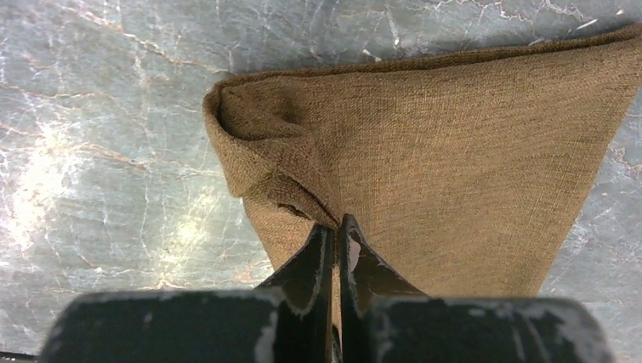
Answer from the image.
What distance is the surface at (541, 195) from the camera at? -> 20.9 centimeters
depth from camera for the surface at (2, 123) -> 14.7 centimeters
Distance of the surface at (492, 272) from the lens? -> 25.8 centimeters
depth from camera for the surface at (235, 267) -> 22.1 centimeters
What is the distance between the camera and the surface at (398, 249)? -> 22.8 centimeters
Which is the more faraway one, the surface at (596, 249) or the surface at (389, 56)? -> The surface at (596, 249)
